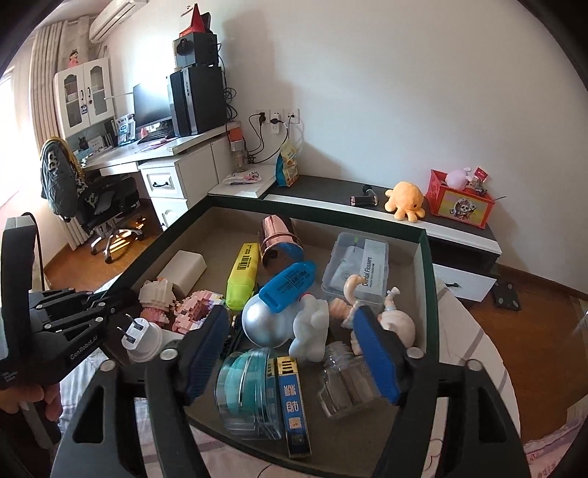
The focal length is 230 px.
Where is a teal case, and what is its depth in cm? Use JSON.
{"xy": [244, 392], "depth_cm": 11.6}
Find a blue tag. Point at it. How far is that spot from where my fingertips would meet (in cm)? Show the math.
Where the fingertips would meet: pixel (291, 314), depth ≈ 12.9 cm
Blue tag: pixel (288, 285), depth ≈ 17.0 cm
Forward = object depth - fingertip depth = 17.0 - 12.9 = 4.1 cm
Right of the fingertips ≈ -0.2 cm
Down from the fingertips ≈ -1.1 cm
Total distance = sqrt(forward^2 + right^2 + down^2) = sqrt(4.1^2 + (-0.2)^2 + (-1.1)^2) = 4.2 cm
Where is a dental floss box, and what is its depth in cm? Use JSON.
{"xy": [357, 268], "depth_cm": 20.9}
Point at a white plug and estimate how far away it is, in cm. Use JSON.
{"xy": [141, 336], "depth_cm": 13.3}
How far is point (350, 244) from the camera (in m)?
0.237
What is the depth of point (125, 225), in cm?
166.1
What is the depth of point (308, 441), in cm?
10.8
